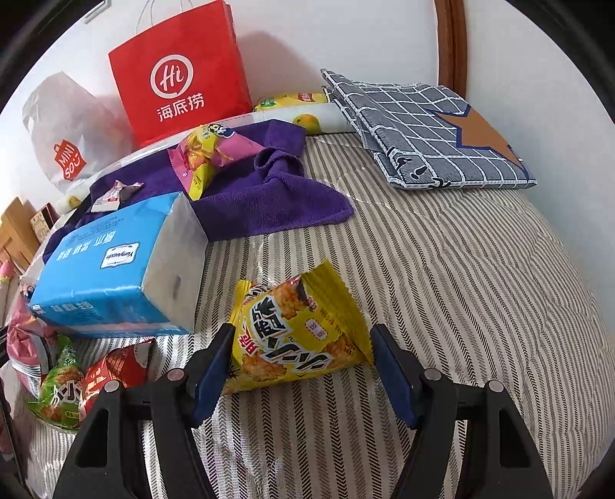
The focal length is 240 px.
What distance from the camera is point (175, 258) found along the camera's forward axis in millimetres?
125

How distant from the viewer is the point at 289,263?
0.534ft

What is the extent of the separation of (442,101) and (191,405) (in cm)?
49.6

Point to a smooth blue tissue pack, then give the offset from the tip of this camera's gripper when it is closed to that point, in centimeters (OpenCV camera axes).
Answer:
[115,276], offset (-9.7, -3.1, -3.7)

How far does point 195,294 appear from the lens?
145 millimetres

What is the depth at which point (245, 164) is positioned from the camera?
228 millimetres

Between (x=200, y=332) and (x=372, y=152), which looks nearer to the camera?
(x=200, y=332)

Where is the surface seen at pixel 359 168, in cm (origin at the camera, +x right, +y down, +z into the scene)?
(6.4, -11.3, 24.8)

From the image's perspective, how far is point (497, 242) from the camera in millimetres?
156

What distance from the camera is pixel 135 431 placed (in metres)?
0.051

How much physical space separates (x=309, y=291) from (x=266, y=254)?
91 millimetres

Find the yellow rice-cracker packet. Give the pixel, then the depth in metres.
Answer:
(300, 330), 0.088 metres

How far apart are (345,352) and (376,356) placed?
14 millimetres

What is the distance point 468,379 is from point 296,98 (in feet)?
1.537

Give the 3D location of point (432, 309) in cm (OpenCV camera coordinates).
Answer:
(7.8, 2.6, 12.8)

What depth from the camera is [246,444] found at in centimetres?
8.9

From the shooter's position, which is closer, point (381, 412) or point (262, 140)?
point (381, 412)

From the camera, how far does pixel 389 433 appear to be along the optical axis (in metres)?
0.086

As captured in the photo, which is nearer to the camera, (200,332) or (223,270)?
(200,332)
